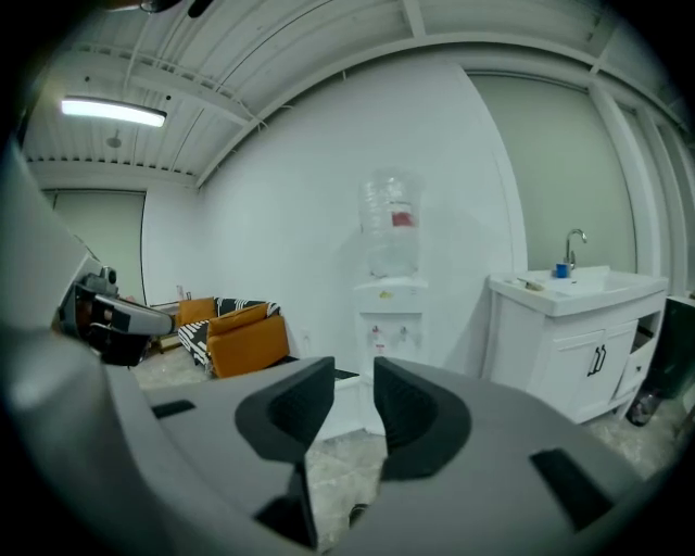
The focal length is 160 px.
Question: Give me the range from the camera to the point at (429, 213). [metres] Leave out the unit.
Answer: 0.869

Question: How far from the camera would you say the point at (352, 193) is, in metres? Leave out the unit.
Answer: 1.065

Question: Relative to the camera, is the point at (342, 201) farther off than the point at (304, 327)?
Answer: no

